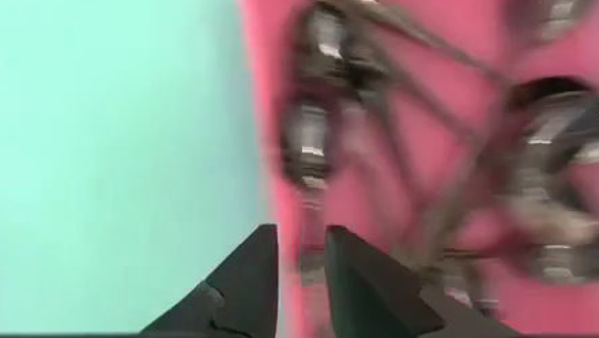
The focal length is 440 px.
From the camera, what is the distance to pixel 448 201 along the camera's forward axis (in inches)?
8.85

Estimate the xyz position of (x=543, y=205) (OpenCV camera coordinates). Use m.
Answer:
(0.113, 0.017, 0.215)

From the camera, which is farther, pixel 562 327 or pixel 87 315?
pixel 562 327

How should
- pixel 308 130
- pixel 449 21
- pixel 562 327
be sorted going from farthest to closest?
pixel 562 327
pixel 449 21
pixel 308 130

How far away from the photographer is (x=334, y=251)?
0.306 feet

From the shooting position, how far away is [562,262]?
8.61 inches

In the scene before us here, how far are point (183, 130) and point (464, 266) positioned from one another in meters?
0.15

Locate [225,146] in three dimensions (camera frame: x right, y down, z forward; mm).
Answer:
(-35, -11, 206)

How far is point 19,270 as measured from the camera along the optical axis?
192 millimetres

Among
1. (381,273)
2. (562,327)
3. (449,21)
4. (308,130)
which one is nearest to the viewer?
(381,273)

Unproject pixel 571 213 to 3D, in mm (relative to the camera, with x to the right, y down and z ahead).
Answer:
(125, 20, 213)

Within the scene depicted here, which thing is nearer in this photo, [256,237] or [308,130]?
[256,237]

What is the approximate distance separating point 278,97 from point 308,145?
0.03 m

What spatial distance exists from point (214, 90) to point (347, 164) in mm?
72

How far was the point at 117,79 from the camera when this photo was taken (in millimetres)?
190

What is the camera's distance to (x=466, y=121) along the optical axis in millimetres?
223

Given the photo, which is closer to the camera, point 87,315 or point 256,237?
point 256,237

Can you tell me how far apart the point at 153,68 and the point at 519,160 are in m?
0.17

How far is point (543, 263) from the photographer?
0.724 feet

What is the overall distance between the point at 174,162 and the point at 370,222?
9.9 cm

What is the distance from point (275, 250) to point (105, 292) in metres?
0.15

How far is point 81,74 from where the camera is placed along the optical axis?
18.6 centimetres

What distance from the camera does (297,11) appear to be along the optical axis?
0.20 meters
